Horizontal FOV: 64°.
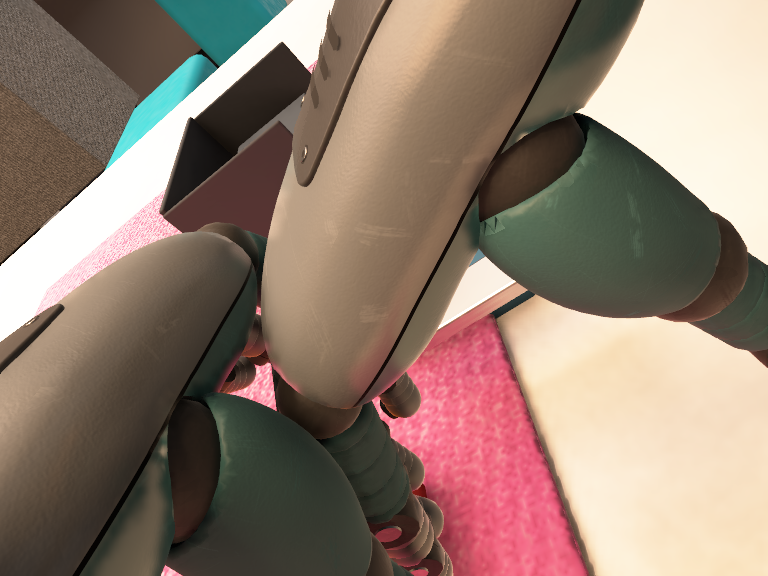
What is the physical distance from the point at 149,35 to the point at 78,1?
43.8cm

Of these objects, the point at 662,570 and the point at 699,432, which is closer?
the point at 662,570

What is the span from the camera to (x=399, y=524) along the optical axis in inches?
5.71

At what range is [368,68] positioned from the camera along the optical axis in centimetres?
9.0

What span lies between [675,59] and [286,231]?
1.396 ft

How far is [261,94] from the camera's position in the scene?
2.191 feet

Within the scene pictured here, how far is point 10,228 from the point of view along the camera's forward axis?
2.65 m

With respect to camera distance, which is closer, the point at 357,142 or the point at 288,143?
the point at 357,142

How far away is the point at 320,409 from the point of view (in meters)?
0.12

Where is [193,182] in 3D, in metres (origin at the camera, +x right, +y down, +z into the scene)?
(-0.185, -0.102, 0.600)

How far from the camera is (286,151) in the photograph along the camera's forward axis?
1.664 feet

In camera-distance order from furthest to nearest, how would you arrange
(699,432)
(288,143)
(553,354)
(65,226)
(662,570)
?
(65,226)
(288,143)
(553,354)
(699,432)
(662,570)

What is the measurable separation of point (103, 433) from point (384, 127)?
0.06m

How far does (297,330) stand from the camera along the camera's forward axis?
0.11m

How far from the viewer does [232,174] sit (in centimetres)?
51.5

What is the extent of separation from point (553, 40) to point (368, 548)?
0.300ft

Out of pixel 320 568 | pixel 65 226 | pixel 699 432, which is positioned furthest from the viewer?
pixel 65 226

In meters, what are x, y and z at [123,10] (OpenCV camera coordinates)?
(-1.648, -1.756, 3.921)

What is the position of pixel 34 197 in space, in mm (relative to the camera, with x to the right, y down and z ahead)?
(-1450, -376, 2572)

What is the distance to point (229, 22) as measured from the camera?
270.6cm

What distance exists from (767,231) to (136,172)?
1250mm

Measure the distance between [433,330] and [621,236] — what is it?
0.112 ft

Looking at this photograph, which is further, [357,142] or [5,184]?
[5,184]
